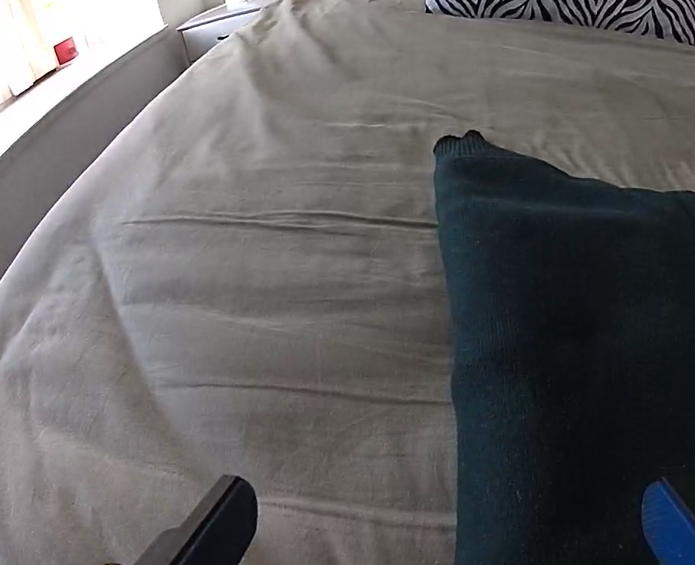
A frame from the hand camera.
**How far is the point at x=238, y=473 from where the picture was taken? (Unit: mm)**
About 205 mm.

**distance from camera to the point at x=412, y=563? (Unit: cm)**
About 16.2 cm.

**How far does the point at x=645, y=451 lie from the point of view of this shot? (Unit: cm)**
About 14.1 cm.

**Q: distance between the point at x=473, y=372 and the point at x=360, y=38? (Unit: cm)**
About 64.3 cm.

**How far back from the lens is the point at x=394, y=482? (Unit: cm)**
About 19.0 cm.

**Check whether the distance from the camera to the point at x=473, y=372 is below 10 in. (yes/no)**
Yes.

